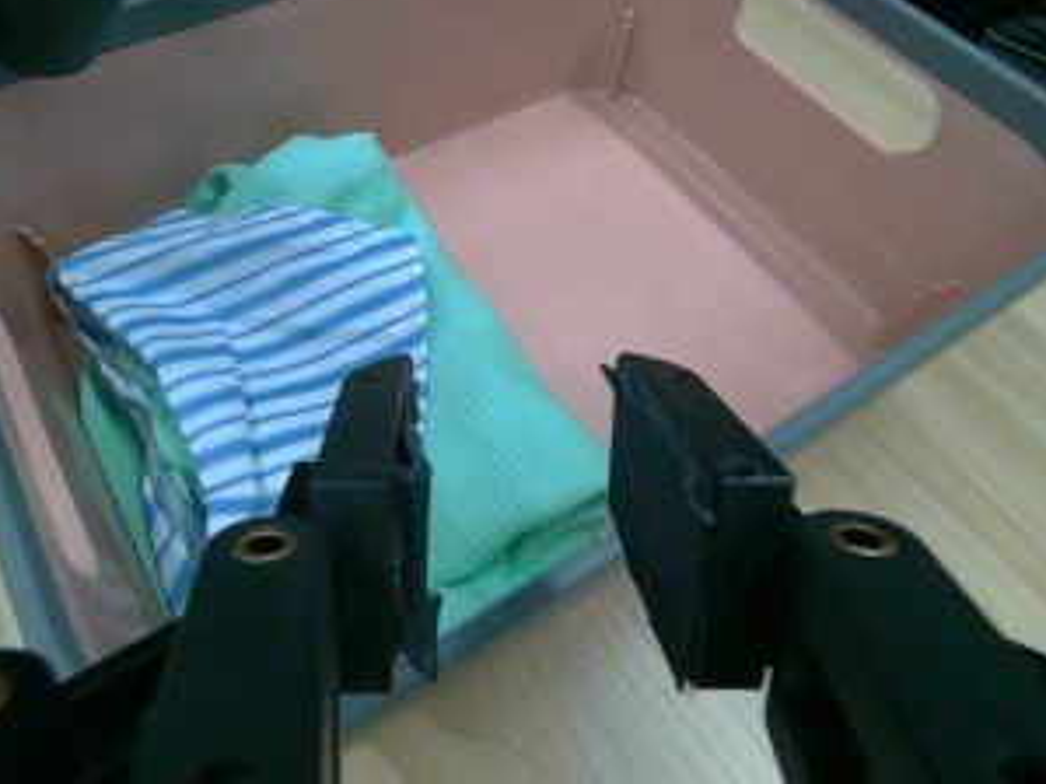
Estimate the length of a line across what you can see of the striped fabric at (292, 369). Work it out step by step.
Physical size ≈ 8.8 cm
Opposite edges: (136, 426), (425, 321)
Size in the image = sqrt((425 - 136)^2 + (426 - 321)^2) = 307 px
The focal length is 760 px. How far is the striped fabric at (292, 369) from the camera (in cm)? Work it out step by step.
Depth = focal length * physical size / size in the image = 760 * 8.8 / 307 = 21.8 cm
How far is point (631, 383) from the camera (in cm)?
9.5
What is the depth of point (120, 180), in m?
0.246
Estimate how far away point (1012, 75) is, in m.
0.209
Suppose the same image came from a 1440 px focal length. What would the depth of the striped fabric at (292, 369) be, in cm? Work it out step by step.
Depth = focal length * physical size / size in the image = 1440 * 8.8 / 307 = 41.3 cm
